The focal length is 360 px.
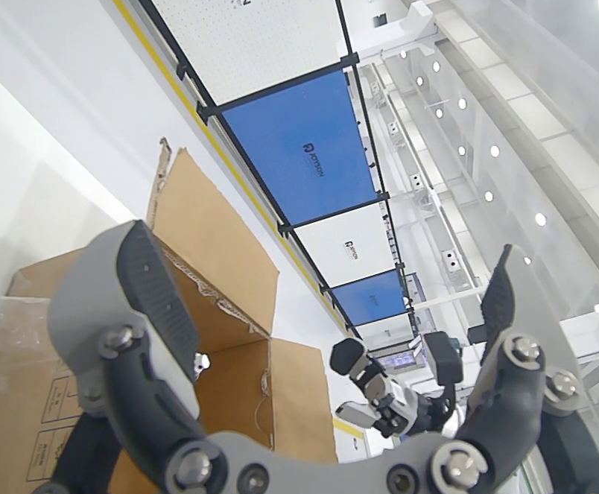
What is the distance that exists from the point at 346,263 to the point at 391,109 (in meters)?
4.240

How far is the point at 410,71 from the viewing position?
7.247 m

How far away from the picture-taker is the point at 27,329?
347mm

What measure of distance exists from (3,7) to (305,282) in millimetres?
3162

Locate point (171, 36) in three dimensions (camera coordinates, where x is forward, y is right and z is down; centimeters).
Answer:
(211.0, -77.5, -126.7)

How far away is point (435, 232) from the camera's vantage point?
257.18 inches

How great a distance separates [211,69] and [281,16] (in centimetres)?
56.6

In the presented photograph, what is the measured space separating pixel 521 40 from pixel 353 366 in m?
6.444

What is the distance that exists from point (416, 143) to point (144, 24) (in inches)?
235.46

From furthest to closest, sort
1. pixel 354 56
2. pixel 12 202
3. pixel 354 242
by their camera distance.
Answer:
pixel 354 242 → pixel 354 56 → pixel 12 202

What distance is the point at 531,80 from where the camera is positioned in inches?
198.88

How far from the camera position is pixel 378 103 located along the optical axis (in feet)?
22.711

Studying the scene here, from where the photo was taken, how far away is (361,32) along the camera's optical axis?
19.958 feet

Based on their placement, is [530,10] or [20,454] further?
[530,10]

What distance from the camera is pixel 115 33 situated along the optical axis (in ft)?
5.746

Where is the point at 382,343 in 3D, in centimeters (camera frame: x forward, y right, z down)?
(591.3, 139.1, 161.7)

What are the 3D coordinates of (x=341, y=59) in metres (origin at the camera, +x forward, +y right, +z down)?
(2.258, 0.274, -1.230)

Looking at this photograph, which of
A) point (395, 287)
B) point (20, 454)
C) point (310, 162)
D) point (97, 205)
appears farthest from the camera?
point (395, 287)

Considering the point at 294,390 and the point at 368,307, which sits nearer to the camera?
the point at 294,390

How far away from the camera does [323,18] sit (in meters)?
2.060

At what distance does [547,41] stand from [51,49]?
5.822 metres

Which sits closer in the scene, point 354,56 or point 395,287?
point 354,56

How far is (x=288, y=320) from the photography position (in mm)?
3119
